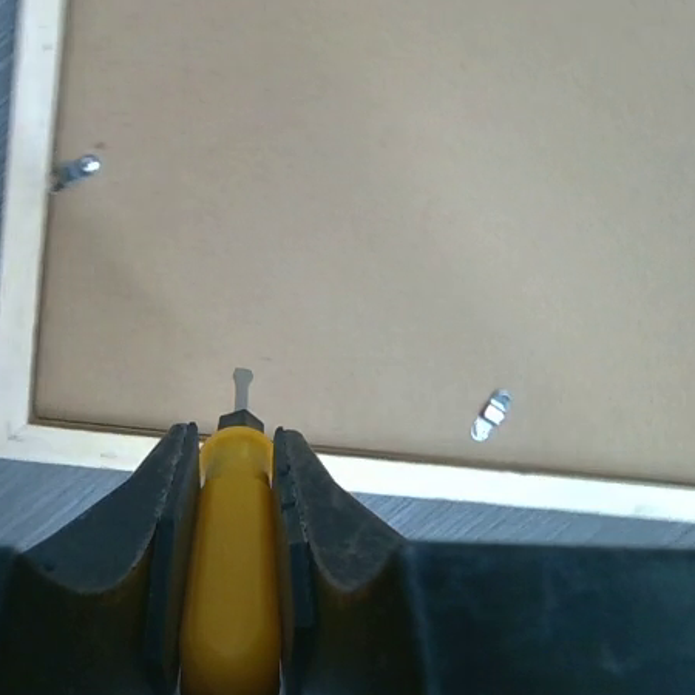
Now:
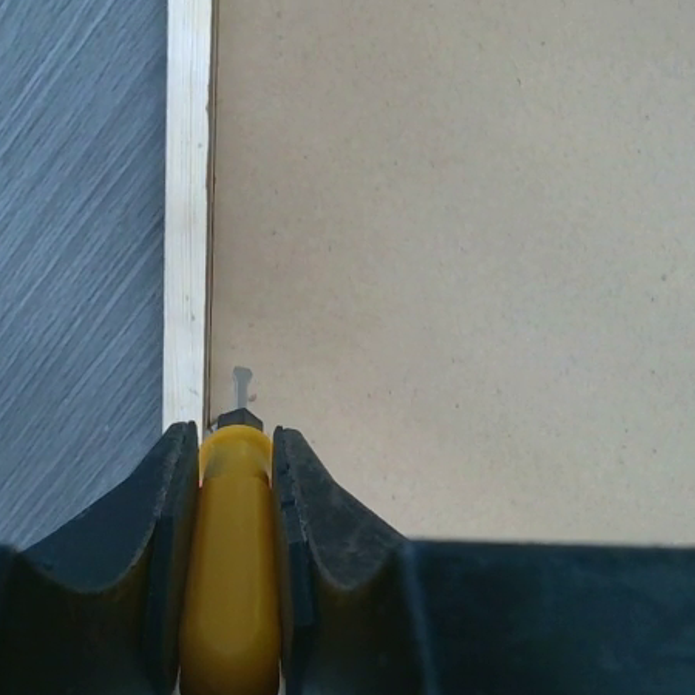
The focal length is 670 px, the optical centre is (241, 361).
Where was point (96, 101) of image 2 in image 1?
out of view
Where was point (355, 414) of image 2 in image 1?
[203, 229]
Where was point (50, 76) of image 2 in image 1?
out of view
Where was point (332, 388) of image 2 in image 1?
[186, 200]
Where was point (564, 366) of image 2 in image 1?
[385, 218]
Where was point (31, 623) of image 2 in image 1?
on the gripper
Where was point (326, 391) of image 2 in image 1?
[180, 202]
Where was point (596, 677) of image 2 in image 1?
on the gripper
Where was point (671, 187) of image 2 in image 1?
[488, 83]
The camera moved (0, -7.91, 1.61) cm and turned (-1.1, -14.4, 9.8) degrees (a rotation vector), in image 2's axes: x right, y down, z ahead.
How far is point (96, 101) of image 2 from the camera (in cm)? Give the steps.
Same point in image 1: out of view, so can't triangulate
Depth by eye ≈ 24.4 cm
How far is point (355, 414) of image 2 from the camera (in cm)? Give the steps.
Same point in image 1: (203, 229)
Lens distortion: small
Without the rotation = (203, 229) rotated by (1.1, 14.4, -9.8) degrees = (349, 208)
Parallax in y = 208 - 414 = -206 px
Pixels from centre = 208 - 361 = -153 px
Depth = (focal length × move down - pixels from centre × move ahead) / parallax = (670 × (-7.91) - (-153) × 1.61) / (-206) = (-5299.7 - (-246.33)) / (-206) = -5053.37 / (-206) = 24.5 cm
